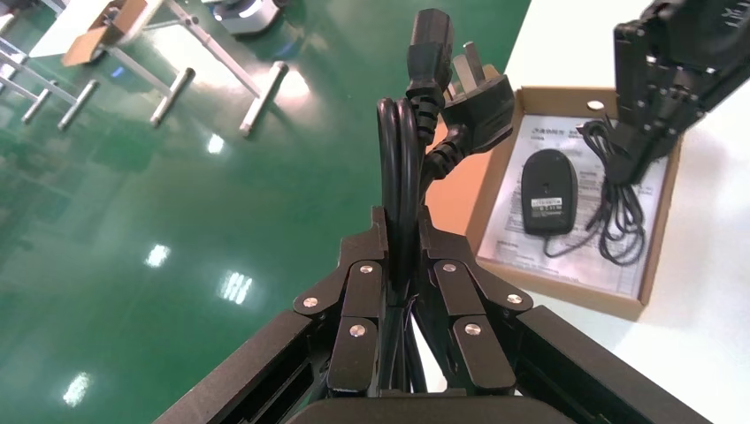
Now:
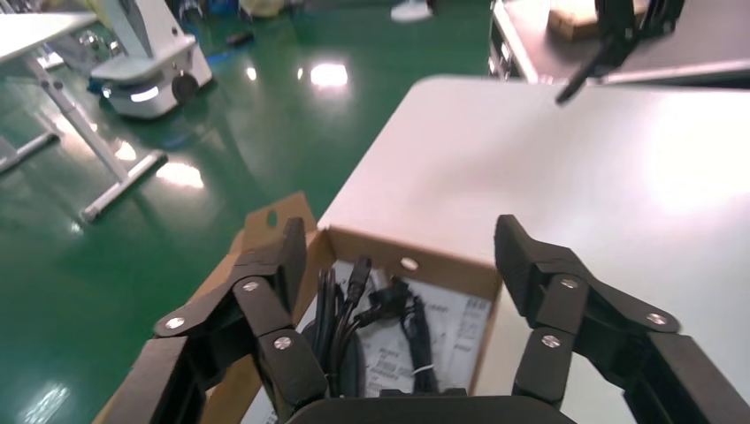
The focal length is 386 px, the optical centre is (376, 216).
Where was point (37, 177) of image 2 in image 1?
[191, 109]
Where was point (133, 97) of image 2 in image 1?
[241, 14]
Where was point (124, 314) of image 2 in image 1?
[298, 205]
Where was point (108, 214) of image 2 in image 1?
[257, 127]
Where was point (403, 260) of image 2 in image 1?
[590, 103]
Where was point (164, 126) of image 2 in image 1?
[273, 36]
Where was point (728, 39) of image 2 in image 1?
out of view
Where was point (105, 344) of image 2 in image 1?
[293, 227]
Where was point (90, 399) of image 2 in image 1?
[297, 266]
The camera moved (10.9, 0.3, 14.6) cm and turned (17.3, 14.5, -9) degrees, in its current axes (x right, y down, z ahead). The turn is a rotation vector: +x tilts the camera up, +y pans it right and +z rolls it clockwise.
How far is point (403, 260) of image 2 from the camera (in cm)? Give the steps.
Match in image 1: (590, 103)
Lens distortion: small
Corrected for the turn = (590, 103) rotated by (-17.3, -14.5, 9) degrees = (476, 251)
Parallax in x = 476 - 403 = 73 px
Pixels from centre = 476 - 376 = 100 px
Depth = (focal length · move right - pixels from centre · move ahead) / parallax = (386 · 10.9 - 100 · 14.6) / 73 = (4207.4 - 1460) / 73 = 2747.4 / 73 = 37.6 cm
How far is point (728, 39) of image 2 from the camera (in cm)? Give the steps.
Match in image 1: out of view, so can't triangulate
Depth by eye ≈ 115.1 cm
